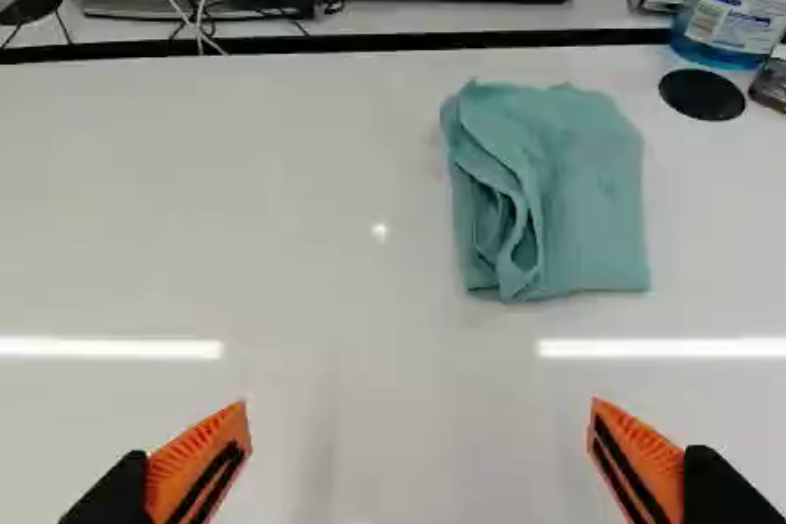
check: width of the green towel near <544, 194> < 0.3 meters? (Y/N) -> Y
